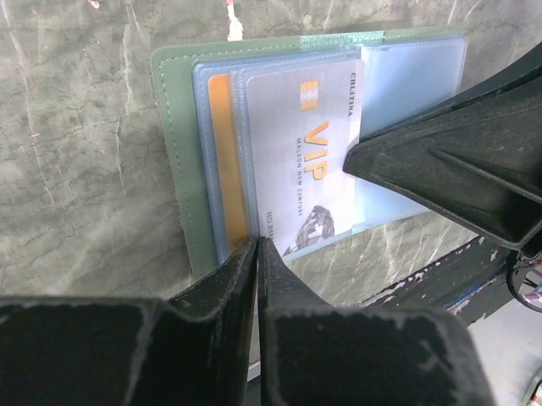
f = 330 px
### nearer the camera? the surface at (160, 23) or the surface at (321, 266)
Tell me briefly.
It looks like the surface at (160, 23) is nearer.

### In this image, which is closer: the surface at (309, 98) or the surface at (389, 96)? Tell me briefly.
It looks like the surface at (309, 98) is nearer.

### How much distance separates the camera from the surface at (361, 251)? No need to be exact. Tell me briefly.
About 208 mm from the camera.

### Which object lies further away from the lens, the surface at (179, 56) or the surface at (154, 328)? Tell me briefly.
Looks like the surface at (179, 56).

